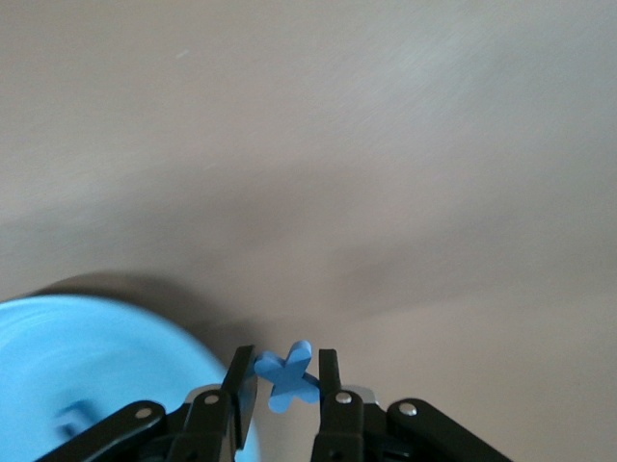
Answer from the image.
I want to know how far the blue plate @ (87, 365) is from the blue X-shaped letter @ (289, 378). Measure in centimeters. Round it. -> Approx. 15 centimeters.
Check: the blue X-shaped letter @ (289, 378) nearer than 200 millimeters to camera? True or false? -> True.
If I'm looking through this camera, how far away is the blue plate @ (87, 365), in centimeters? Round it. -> Approx. 22 centimeters.
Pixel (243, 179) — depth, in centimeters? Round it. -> Approx. 20 centimeters.
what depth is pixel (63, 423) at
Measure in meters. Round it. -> Approx. 0.22 meters.
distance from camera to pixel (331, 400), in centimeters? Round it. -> Approx. 11 centimeters.
